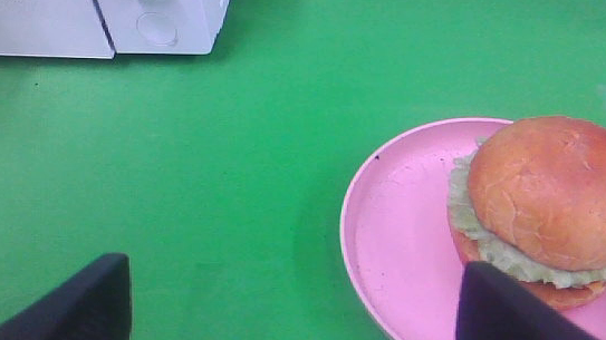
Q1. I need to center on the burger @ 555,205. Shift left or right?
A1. right

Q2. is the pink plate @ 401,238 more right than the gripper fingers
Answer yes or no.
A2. Yes.

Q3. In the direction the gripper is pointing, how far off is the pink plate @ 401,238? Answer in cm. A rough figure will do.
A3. 25

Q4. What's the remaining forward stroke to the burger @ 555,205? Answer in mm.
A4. 171

